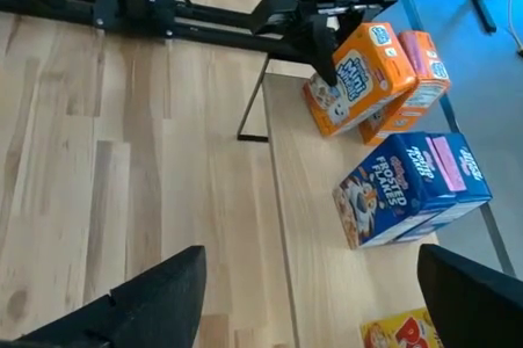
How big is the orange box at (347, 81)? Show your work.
Real span ≈ 13.0 cm
Edges: (310, 107), (400, 46)
Span in the image = √((400 − 310)² + (107 − 46)²) = 109 px
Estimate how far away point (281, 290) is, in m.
0.518
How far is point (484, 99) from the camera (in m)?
2.448
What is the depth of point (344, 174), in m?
0.452
